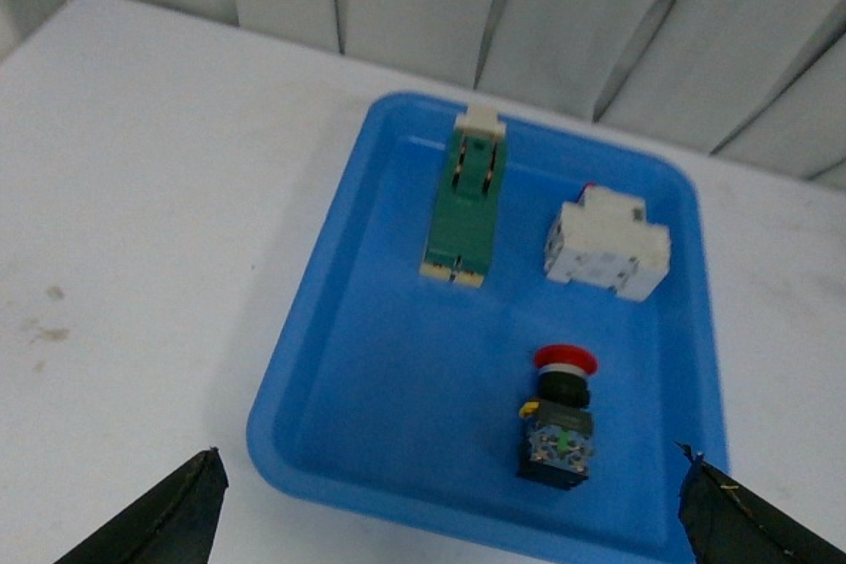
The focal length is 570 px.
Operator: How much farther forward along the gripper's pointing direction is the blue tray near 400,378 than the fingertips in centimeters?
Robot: 20.8
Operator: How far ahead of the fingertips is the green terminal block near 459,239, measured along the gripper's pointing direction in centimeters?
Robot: 27.6
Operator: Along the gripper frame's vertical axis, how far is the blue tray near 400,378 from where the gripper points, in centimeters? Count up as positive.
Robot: -12.5
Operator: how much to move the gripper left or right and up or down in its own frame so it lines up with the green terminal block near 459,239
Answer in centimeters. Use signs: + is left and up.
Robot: [-3.4, -6.1]
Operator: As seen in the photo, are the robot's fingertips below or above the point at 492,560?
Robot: above
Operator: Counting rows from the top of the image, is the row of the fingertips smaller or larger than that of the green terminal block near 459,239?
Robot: larger
